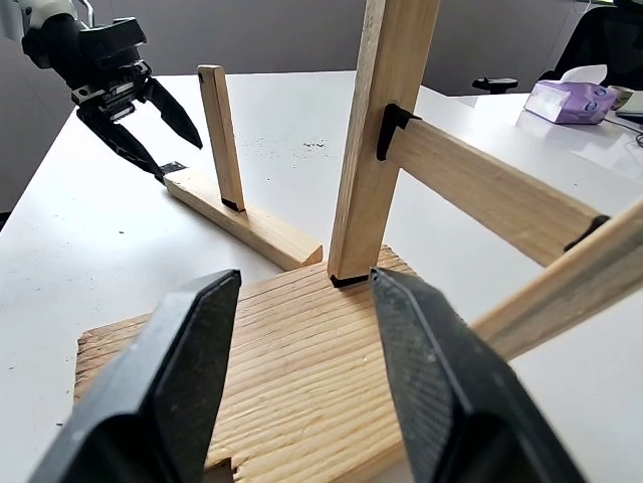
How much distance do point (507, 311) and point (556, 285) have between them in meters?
0.022

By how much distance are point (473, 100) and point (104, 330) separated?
2.615 ft

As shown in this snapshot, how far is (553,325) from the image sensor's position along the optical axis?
110 mm

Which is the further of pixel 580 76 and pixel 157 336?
pixel 580 76

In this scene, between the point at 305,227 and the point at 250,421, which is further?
the point at 305,227

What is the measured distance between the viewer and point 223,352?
0.276 ft

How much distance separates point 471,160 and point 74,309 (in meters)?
0.276

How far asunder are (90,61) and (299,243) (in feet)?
0.741

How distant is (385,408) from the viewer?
158 millimetres

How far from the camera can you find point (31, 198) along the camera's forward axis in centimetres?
33.2

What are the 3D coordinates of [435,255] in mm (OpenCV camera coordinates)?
(113, -4, 289)

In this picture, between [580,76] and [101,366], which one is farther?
[580,76]

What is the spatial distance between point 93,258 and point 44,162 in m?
0.239

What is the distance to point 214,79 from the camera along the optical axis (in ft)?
0.787

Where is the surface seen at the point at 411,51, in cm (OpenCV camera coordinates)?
(4.8, -10.4, 15.4)

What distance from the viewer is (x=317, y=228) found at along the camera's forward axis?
31.1cm

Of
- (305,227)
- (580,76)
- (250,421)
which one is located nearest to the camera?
(250,421)

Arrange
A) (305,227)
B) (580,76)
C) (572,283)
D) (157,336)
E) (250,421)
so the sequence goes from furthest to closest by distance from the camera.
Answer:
1. (580,76)
2. (305,227)
3. (250,421)
4. (572,283)
5. (157,336)

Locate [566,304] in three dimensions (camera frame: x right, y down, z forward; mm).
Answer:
(84, 15, 103)

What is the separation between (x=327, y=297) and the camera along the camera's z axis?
21.5 centimetres

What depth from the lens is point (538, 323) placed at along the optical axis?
113 millimetres

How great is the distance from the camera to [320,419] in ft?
0.505

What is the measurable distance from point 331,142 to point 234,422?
41.6 centimetres
